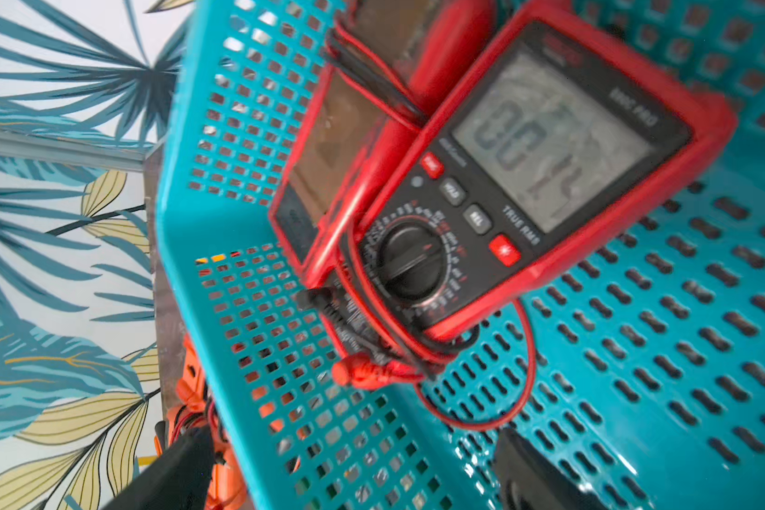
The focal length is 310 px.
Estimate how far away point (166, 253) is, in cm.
23.3
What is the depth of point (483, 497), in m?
0.18
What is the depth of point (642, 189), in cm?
9.8
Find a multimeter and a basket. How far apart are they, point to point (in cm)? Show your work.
Multimeter: pixel (565, 137), depth ≈ 11.0 cm
Basket: pixel (660, 415), depth ≈ 13.2 cm
Difference across the image ≈ 11.7 cm
Depth difference = 13.2 - 11.0 = 2.2 cm
Distance = sqrt(difference across the image^2 + depth difference^2) = sqrt(11.7^2 + 2.2^2) = 11.9 cm
